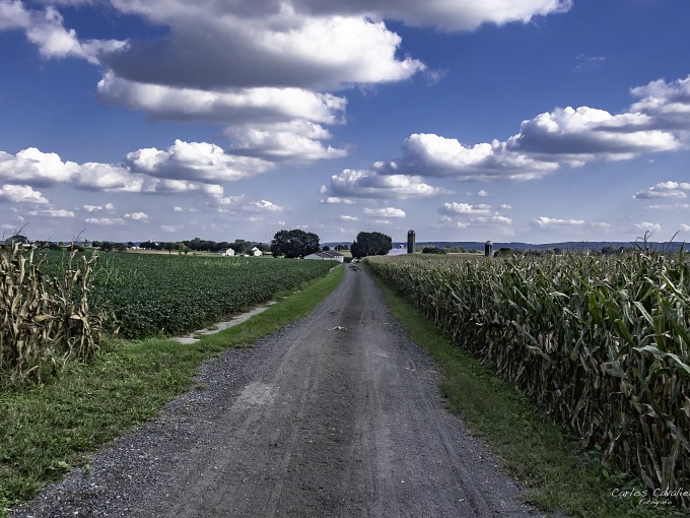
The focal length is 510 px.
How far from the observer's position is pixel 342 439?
710 cm

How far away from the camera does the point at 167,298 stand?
18333mm

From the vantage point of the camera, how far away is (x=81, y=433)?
685 centimetres

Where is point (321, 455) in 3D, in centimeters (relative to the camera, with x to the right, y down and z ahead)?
(-30, 248, 647)

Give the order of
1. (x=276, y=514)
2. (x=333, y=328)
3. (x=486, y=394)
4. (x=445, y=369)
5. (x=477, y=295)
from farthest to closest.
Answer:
(x=333, y=328)
(x=477, y=295)
(x=445, y=369)
(x=486, y=394)
(x=276, y=514)

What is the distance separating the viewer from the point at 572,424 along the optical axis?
757 cm

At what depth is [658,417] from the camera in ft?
17.9

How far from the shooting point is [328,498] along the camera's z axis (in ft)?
17.6

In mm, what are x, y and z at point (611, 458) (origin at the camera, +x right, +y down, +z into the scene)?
(3254, 2440, 6361)

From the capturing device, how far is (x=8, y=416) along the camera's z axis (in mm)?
7239

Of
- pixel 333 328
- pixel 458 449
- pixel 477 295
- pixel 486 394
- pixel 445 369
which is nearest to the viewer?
pixel 458 449

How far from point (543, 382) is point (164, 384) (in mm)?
6849

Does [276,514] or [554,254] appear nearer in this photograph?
[276,514]

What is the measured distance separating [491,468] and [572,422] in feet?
6.49

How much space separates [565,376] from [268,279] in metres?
30.4

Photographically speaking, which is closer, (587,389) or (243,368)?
(587,389)

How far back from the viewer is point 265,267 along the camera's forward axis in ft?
195

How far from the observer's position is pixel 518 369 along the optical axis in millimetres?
11012

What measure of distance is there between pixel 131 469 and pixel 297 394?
377 cm

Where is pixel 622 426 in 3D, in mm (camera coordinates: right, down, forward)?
(3283, 1979, 6163)

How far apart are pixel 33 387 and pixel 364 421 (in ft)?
18.5

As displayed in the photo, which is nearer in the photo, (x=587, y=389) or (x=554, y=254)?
(x=587, y=389)

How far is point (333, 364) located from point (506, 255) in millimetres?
6235
